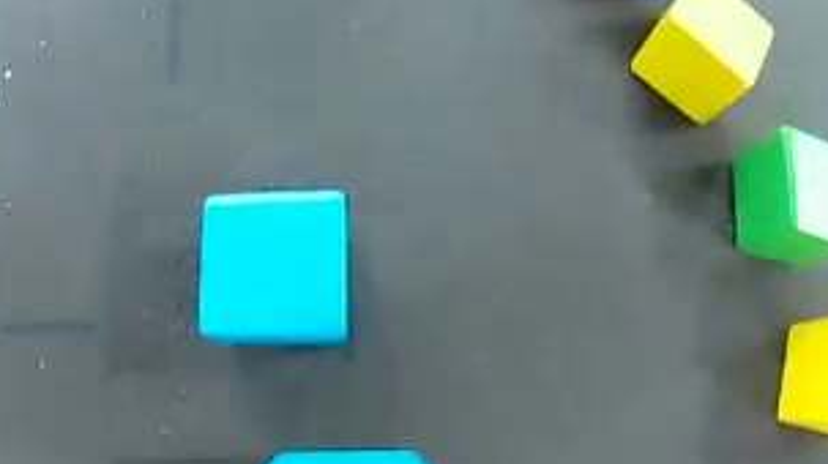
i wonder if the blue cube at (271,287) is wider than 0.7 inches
yes
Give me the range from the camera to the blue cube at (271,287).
approximately 4.7 inches
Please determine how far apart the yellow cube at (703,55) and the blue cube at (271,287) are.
approximately 5.2 inches
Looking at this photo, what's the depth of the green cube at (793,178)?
approximately 4.6 inches
